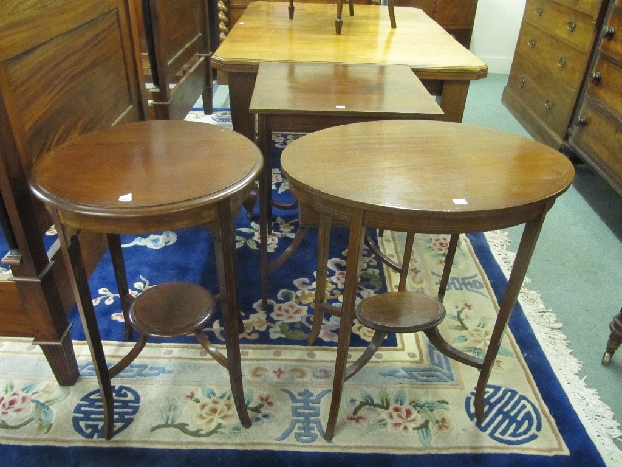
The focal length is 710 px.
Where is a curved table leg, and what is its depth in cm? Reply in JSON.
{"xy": [346, 314], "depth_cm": 182.1}
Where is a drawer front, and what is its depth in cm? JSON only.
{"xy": [542, 95], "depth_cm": 397.5}
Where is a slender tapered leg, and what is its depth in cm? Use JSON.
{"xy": [230, 303], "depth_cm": 187.4}
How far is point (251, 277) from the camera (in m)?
2.631
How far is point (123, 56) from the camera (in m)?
2.554
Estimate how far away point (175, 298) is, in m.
2.118
